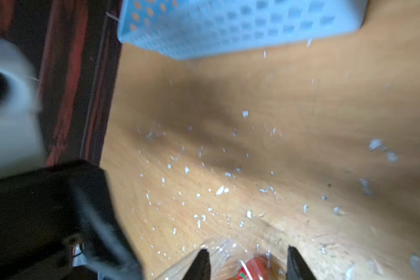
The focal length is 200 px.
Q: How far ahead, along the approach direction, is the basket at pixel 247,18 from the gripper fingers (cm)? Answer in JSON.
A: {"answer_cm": 12.3}
